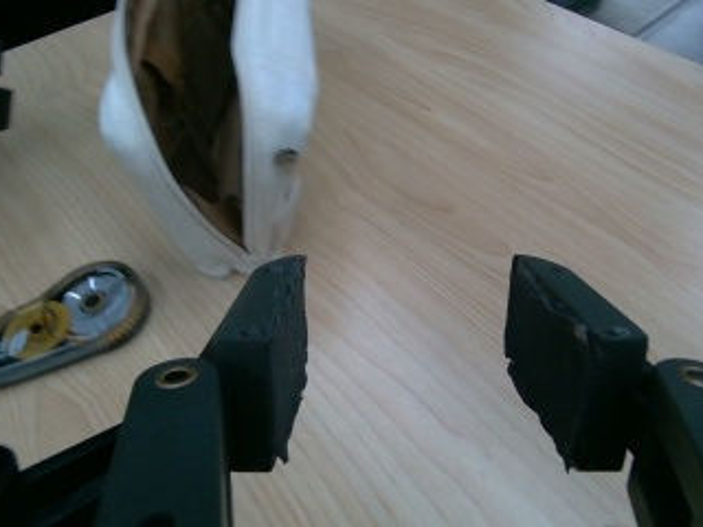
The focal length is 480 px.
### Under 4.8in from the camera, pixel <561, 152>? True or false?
false

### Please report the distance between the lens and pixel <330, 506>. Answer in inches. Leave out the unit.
7.5

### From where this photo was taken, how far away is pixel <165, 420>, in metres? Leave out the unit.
0.061

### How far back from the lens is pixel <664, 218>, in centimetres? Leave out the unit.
26.5

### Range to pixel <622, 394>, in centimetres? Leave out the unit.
7.1

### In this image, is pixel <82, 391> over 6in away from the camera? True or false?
true

